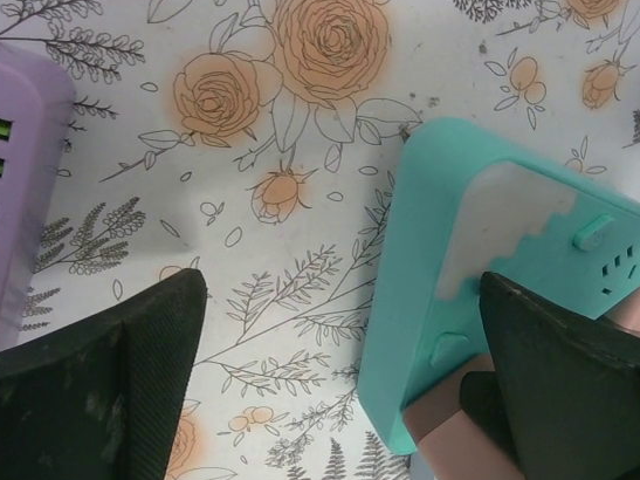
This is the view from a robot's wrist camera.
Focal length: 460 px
**Question:** In this image, is the purple power strip at (1, 199) less than 6 in from the tips of the fingers? Yes or no?
**Answer:** yes

